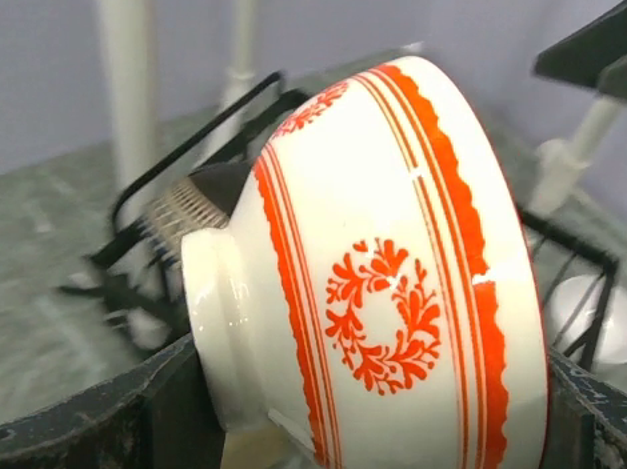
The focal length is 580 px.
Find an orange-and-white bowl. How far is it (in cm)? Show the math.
Pixel: (382, 303)
Edges: (204, 372), (529, 254)
Apparent size = sqrt((529 - 204)**2 + (372 - 254)**2) = 346 px
Actual size ~ 6.4 cm
Depth = focal length * actual size / apparent size = 580 * 6.4 / 346 = 10.7 cm
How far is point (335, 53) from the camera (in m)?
0.863
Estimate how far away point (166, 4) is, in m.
0.617
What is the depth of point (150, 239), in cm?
29.1
